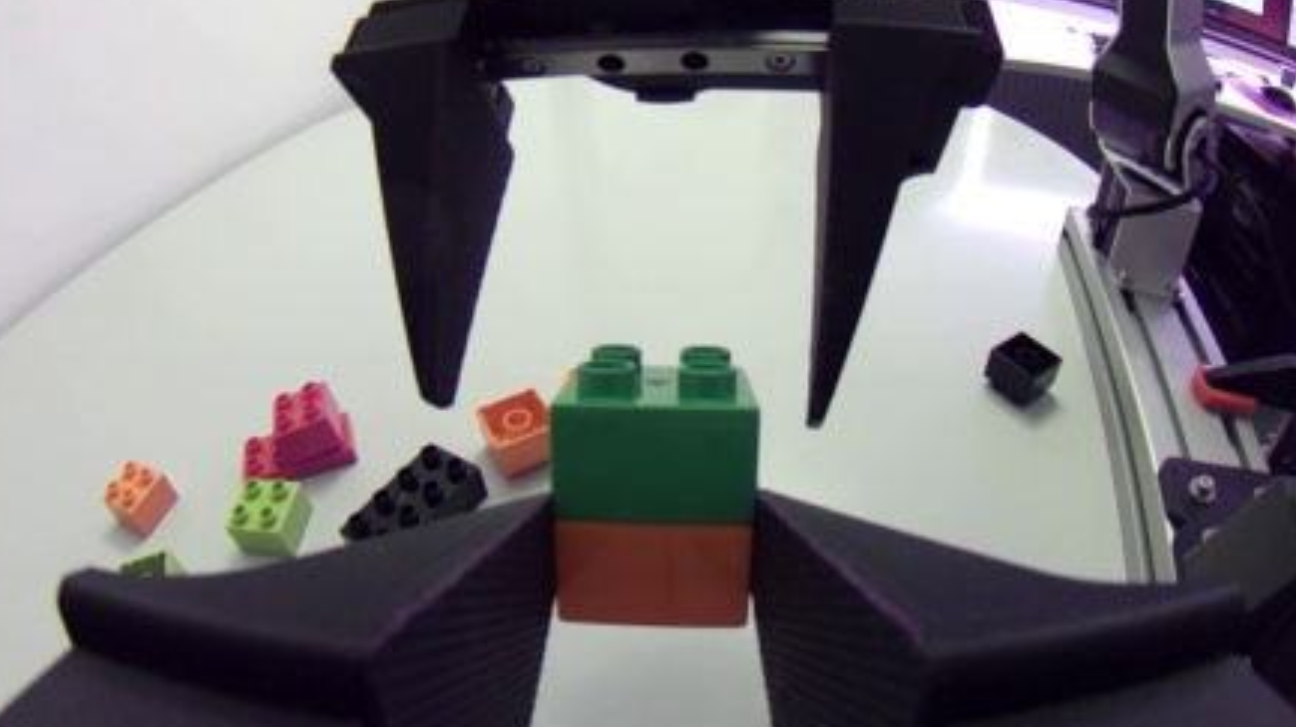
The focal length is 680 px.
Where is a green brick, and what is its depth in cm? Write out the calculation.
Position in the image: (656, 426)
Opposite edges: (552, 433), (758, 433)
Size in the image = 758 - 552 = 206 px
Real size ~ 3.2 cm
Distance from the camera = focal length * real size / size in the image = 680 * 3.2 / 206 = 10.6 cm
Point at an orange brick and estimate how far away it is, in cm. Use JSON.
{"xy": [653, 575], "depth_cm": 10.6}
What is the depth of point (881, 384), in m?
0.348
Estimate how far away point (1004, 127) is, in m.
0.689
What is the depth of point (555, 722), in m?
0.210
